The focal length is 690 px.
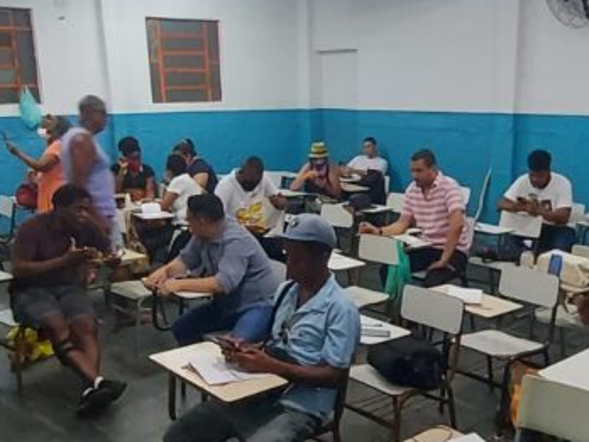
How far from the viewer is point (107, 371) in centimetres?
476

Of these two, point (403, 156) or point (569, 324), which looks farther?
point (403, 156)

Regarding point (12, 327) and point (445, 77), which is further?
point (445, 77)

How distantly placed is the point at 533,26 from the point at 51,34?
5.40 meters

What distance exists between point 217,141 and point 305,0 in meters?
2.44

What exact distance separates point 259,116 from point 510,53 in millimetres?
3835

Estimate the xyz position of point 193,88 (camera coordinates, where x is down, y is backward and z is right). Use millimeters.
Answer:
(-1731, -9492, -1278)

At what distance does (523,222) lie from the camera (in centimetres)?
590

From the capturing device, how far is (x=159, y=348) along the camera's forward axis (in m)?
5.19

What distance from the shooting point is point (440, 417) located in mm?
3947

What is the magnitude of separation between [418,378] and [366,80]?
6812mm

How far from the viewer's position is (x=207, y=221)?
396 centimetres

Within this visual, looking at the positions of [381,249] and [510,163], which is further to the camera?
[510,163]

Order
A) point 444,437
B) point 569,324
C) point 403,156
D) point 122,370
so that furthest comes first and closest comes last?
point 403,156
point 122,370
point 569,324
point 444,437

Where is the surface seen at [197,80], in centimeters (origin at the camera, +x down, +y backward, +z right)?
(-185, -952, -124)

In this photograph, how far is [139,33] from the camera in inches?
349

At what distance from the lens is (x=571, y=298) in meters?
3.90

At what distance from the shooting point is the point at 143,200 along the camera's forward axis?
7332 mm

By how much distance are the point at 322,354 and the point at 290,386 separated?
20 centimetres

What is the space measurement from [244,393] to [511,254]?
378cm

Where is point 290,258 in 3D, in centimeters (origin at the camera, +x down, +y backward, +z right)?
(17, -301, 0)

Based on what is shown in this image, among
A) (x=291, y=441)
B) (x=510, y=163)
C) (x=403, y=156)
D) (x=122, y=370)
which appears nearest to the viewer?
(x=291, y=441)

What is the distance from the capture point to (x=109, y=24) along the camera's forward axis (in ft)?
28.1
